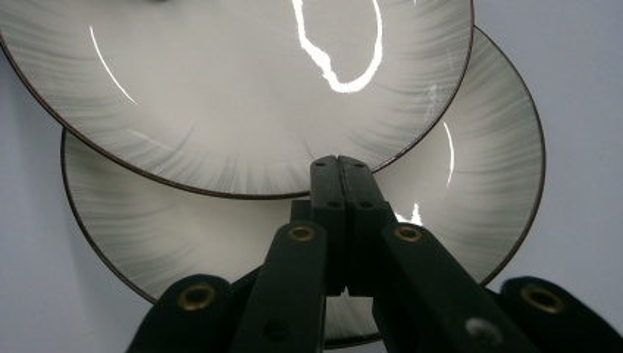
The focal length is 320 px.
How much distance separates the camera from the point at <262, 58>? 6.7 inches
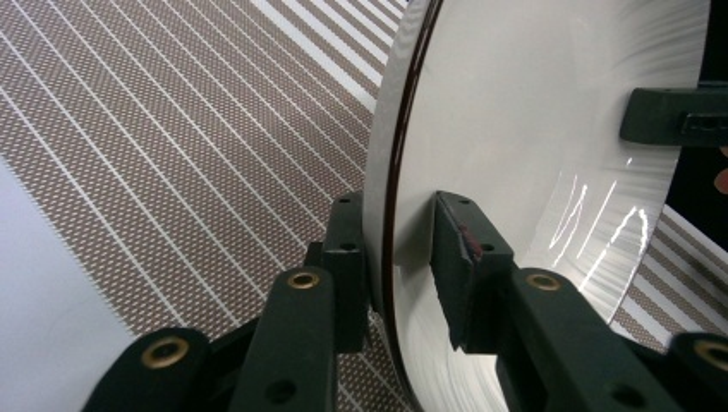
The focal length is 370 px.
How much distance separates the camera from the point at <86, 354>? 4.2 inches
